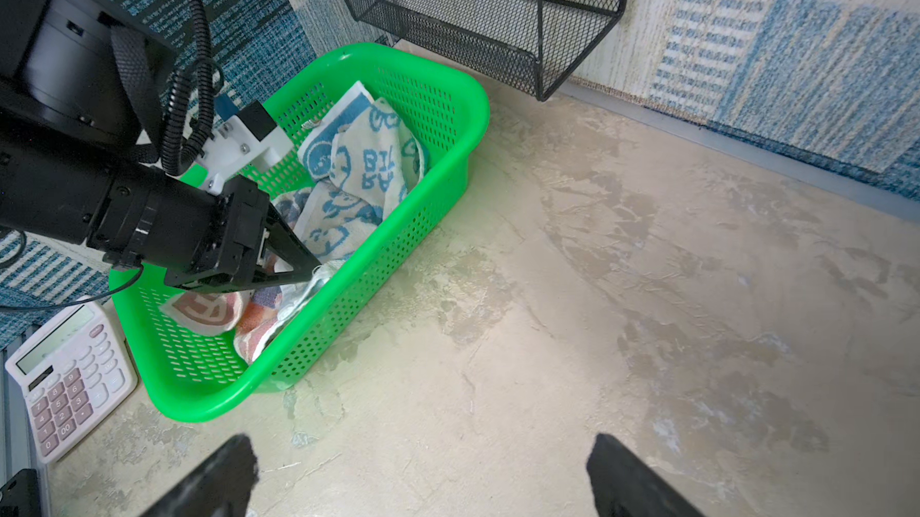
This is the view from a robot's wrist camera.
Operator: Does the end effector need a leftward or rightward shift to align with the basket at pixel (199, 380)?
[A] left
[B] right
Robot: [A] left
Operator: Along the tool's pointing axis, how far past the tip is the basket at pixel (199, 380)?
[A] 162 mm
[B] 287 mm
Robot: [A] 162 mm
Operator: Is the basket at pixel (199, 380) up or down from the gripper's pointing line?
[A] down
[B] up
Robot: [A] down
